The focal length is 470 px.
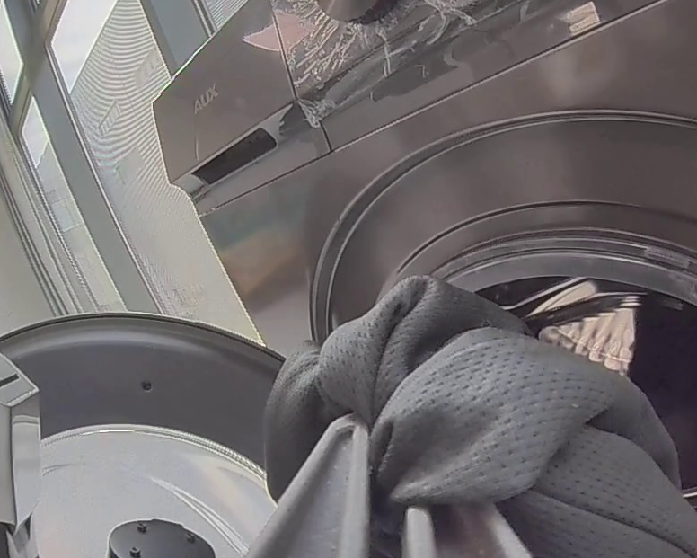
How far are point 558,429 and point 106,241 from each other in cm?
276.7

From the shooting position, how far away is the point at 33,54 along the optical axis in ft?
7.168

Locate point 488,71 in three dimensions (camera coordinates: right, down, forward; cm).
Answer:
(6.6, -9.6, 19.9)

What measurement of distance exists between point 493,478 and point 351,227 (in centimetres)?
26.0

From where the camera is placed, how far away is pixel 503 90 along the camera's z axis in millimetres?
200

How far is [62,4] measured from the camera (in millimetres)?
1863

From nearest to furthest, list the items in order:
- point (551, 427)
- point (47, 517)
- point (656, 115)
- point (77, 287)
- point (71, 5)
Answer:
point (551, 427) → point (656, 115) → point (47, 517) → point (71, 5) → point (77, 287)

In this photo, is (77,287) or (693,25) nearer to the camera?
(693,25)

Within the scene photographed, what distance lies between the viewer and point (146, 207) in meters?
2.065

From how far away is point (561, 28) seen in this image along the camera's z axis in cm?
16.7

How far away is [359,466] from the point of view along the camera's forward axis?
0.265 ft

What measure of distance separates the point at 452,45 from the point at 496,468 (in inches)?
7.53

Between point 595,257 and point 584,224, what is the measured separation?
0.018 m

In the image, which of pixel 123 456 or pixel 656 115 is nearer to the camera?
pixel 656 115

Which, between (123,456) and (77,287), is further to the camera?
(77,287)

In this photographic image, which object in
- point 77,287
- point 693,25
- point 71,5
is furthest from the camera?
point 77,287

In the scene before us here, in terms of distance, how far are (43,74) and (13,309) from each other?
5.859 ft

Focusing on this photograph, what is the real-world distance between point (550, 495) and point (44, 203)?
12.720 ft

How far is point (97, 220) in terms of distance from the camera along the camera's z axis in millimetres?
2434

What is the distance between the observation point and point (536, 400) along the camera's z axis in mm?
82

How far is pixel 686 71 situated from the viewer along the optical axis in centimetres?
14.6

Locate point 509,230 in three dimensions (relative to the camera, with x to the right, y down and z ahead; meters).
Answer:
(0.090, -0.025, 0.252)

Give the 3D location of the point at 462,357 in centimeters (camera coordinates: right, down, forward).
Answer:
(2.2, 1.6, 9.0)
